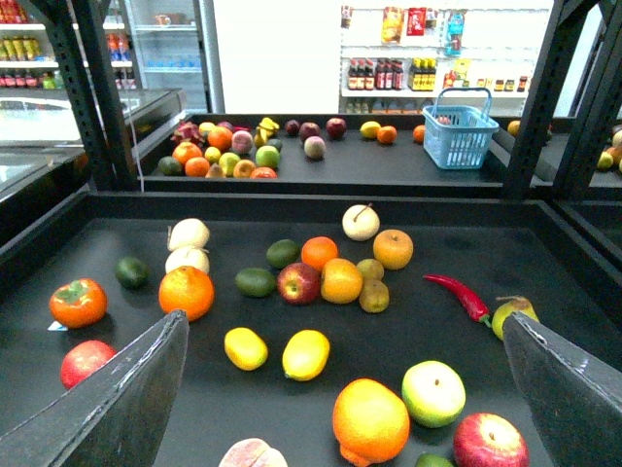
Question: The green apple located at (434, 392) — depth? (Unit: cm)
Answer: 50.5 cm

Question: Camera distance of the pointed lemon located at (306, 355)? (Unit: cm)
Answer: 57.8 cm

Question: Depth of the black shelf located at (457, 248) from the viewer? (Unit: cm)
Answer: 90.3 cm

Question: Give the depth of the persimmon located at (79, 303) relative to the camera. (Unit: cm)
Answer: 65.6 cm

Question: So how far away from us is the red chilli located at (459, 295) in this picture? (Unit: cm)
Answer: 74.5 cm

